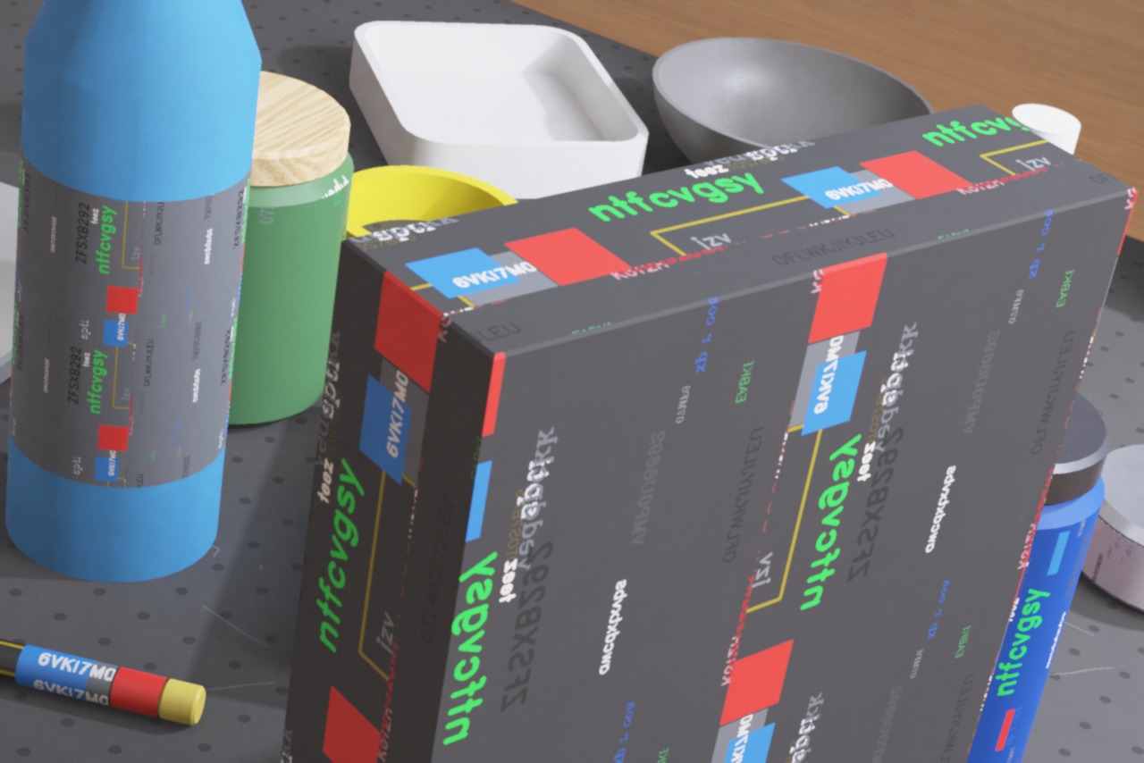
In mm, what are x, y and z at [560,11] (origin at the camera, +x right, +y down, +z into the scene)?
(-18, -582, 3776)

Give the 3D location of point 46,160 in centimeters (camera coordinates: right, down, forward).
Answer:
(-16.9, -7.1, 77.3)

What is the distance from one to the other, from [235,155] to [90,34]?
63 mm

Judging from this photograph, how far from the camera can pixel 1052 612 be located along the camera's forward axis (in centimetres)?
74.5

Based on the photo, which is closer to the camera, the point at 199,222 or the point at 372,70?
the point at 199,222

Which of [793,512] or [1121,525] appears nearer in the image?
[793,512]

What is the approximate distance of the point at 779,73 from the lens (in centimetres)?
126.7

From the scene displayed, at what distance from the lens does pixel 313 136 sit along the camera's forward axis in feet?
2.955

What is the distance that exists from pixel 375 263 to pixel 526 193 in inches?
26.35

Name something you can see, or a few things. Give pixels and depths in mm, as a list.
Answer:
- bowl (771,96): 1266 mm

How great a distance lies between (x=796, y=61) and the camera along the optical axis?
49.87 inches

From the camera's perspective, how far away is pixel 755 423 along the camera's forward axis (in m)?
0.533

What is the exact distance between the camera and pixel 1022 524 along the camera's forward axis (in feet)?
2.072

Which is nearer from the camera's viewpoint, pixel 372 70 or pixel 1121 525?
pixel 1121 525

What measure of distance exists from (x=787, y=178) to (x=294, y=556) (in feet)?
1.199

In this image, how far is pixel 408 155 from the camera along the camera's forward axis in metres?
1.144

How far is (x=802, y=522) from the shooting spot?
0.564 meters

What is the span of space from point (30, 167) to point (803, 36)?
3.147 meters
